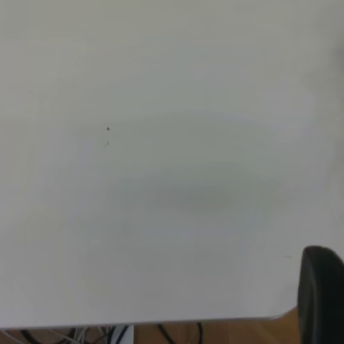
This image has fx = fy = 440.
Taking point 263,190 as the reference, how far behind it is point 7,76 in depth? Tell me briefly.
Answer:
Measured from the camera, point 7,76 sits behind point 263,190 by 10.4 cm.
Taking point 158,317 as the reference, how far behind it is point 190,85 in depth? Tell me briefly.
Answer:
Measured from the camera, point 190,85 sits behind point 158,317 by 12.8 cm.
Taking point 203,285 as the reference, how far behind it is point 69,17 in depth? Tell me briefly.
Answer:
Measured from the camera, point 69,17 sits behind point 203,285 by 18.7 cm.
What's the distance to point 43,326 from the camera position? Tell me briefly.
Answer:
The z-distance from the camera to point 43,326 is 45.7 cm.
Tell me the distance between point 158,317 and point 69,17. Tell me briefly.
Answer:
Taking depth into account, point 158,317 and point 69,17 are 44.3 cm apart.
